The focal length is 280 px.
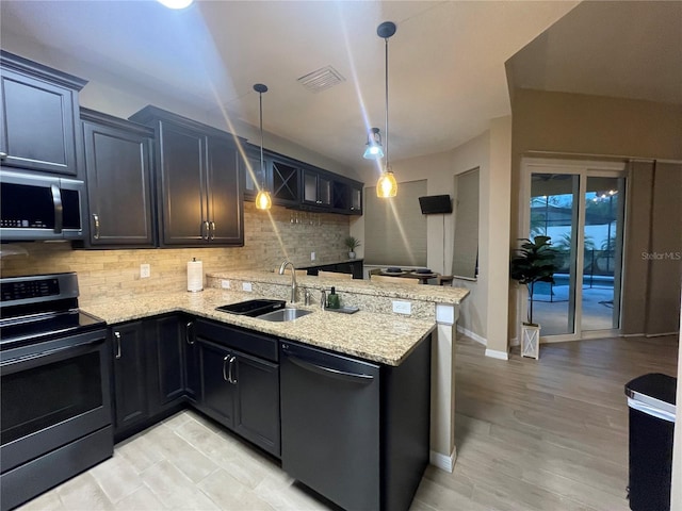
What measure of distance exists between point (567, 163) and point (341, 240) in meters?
3.66

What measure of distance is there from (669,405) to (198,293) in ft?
10.6

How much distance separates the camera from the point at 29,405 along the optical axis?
5.27ft

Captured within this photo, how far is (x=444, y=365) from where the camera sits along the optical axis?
1.77m

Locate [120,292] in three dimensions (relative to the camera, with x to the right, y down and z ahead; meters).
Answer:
(-1.94, 0.32, 2.50)

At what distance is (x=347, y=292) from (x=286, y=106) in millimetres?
2156

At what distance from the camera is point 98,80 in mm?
2357

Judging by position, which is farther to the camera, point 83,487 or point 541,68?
point 541,68

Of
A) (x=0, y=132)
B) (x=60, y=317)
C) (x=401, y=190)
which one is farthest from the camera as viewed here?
(x=401, y=190)

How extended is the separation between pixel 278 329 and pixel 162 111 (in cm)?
214

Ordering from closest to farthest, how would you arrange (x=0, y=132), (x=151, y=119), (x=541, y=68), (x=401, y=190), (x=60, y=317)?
1. (x=0, y=132)
2. (x=60, y=317)
3. (x=151, y=119)
4. (x=541, y=68)
5. (x=401, y=190)

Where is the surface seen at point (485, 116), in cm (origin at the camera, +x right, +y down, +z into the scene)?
(167, -161, 328)

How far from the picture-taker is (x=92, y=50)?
6.94 ft

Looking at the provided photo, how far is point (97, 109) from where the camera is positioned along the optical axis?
2.36 meters

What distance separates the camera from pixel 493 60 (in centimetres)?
220

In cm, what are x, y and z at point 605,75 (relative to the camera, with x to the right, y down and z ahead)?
(315, -215, 337)

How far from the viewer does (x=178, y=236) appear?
8.45ft

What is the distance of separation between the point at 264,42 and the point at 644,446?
3.09m

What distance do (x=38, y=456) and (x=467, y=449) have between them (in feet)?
8.58

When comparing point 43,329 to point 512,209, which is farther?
point 512,209

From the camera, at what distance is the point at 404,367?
1.42m

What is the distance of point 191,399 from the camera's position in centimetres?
227

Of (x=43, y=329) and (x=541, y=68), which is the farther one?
(x=541, y=68)
